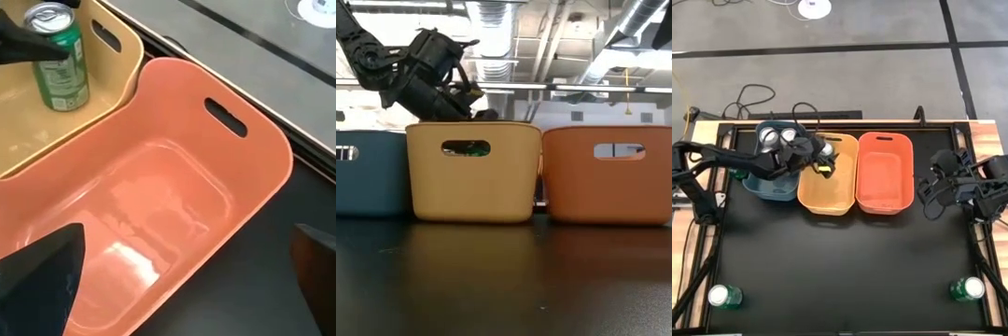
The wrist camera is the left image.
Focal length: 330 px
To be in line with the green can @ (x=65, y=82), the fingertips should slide 0.12m to the left.
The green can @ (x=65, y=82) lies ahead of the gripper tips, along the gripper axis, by 0.31m.
